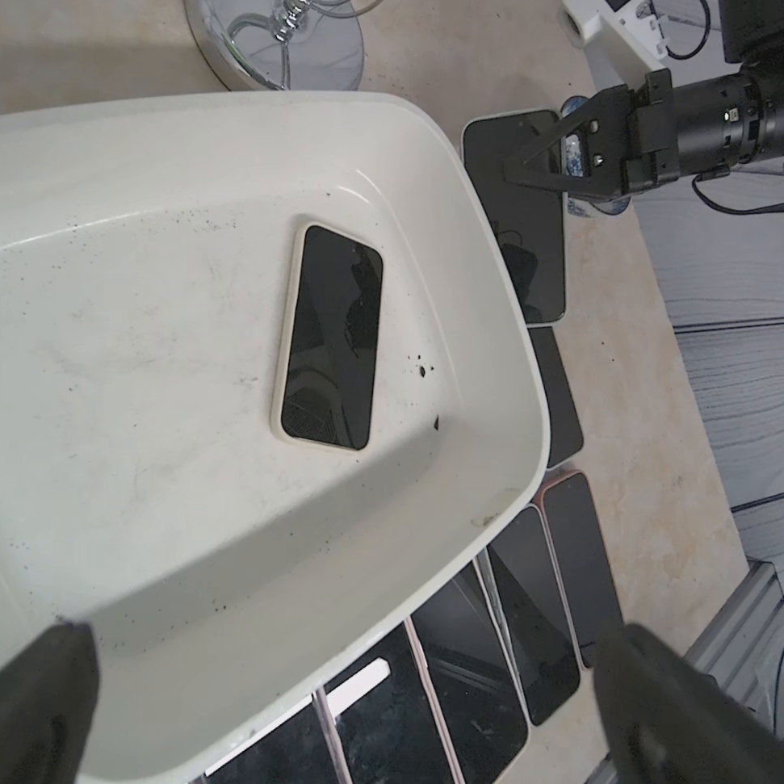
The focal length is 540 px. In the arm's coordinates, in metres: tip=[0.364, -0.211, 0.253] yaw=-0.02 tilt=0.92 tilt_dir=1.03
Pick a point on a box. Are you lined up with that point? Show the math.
Box: at (118, 369)
Going straight down, the gripper lands at: (86, 547)
Offset right in the image ≈ 0.006 m
Offset up in the image ≈ 0.088 m
Image right, in the arm's axes = (cos(yaw), sin(yaw)) = (cos(-0.02), sin(-0.02)) = (1.000, -0.020)
Image up, in the arm's axes = (-sin(yaw), cos(yaw)) = (0.020, 1.000)
Move = offset right × image right + offset up × image up = 0.006 × (1.000, -0.020) + 0.088 × (0.020, 1.000) = (0.008, 0.088) m
Goal = tip + move = (0.364, -0.211) + (0.008, 0.088) = (0.372, -0.123) m
Length of the move = √(0.008² + 0.088²) = 0.088 m
Lined up (within 0.02 m)? 0.088 ≥ 0.02, so no
